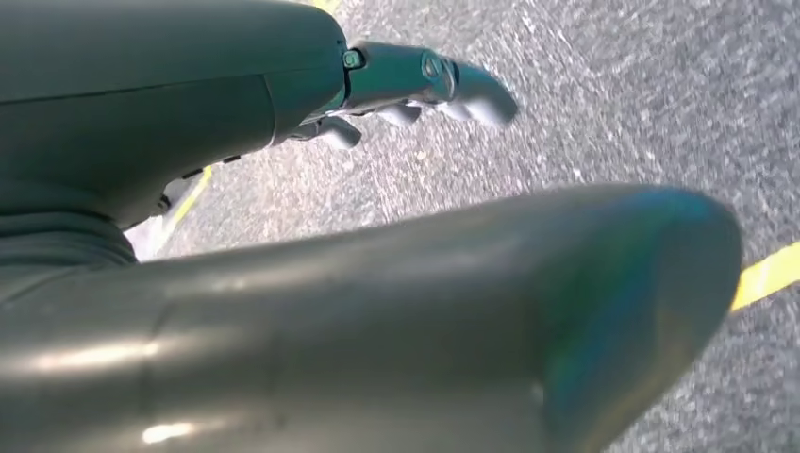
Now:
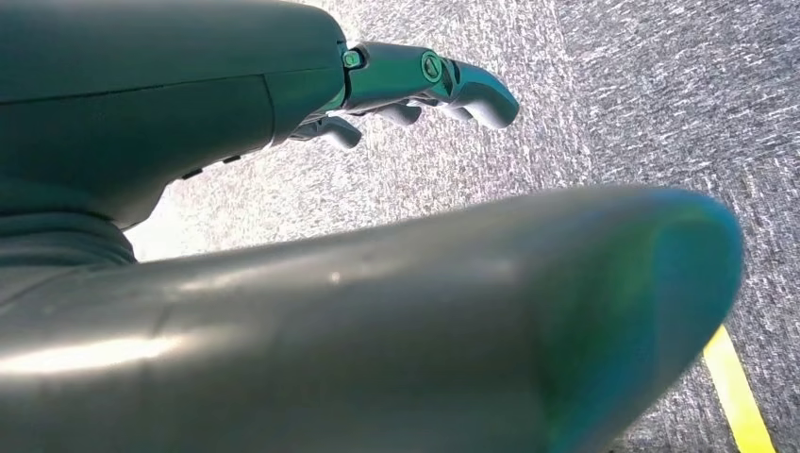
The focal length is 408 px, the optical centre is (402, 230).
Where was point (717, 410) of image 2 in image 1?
out of view
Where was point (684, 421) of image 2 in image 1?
out of view
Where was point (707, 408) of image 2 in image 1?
out of view
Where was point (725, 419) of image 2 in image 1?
out of view
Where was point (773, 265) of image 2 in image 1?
out of view
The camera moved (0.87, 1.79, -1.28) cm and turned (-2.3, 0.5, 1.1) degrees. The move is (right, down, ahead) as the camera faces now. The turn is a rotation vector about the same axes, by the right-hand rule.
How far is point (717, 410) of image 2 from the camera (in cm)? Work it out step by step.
Same point in image 1: out of view, so can't triangulate
Estimated depth ≈ 40.3 cm
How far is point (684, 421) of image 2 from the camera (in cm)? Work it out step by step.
Same point in image 1: out of view, so can't triangulate
Estimated depth ≈ 41.9 cm
